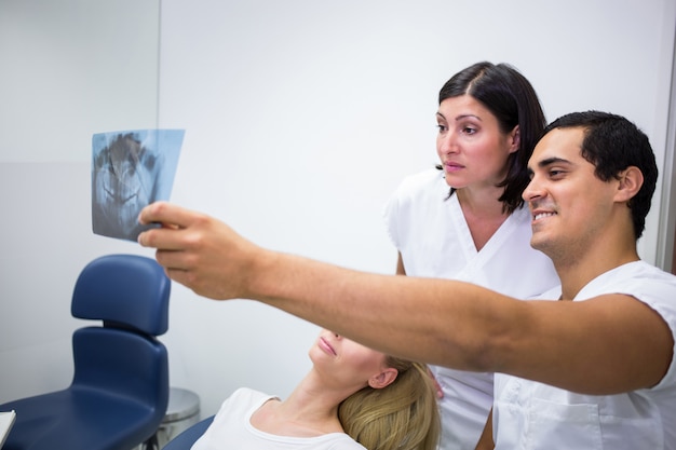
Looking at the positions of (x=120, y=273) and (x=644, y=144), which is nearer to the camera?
(x=644, y=144)

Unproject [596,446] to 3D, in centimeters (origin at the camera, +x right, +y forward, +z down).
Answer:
(48, 108, 41)

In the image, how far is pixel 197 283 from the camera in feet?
2.38

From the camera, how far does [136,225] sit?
2.73 ft

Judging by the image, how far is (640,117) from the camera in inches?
72.3

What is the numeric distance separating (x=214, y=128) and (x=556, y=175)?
190 cm

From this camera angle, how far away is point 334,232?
2500 mm

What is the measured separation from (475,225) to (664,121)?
28.8 inches

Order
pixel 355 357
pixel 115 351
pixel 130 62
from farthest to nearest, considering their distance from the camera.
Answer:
pixel 130 62, pixel 115 351, pixel 355 357

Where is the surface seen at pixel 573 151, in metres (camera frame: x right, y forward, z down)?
(0.48, 1.17, -0.15)

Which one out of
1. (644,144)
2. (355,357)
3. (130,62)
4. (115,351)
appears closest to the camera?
(644,144)

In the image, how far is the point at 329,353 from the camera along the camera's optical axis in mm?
1425

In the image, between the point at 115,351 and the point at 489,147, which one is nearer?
the point at 489,147

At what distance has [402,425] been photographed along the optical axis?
4.58 feet

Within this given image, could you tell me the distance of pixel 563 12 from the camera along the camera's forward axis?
6.37 feet

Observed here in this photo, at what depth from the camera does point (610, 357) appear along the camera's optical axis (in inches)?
32.0

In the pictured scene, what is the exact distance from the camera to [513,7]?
202 centimetres

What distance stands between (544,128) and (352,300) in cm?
90

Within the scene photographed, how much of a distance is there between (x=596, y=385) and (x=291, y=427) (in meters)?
0.84

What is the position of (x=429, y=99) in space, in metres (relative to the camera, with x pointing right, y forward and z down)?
(0.35, 2.23, -0.48)

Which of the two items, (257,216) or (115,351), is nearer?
(115,351)

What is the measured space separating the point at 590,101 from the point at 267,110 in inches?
53.1

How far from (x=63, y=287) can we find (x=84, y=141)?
0.60 metres
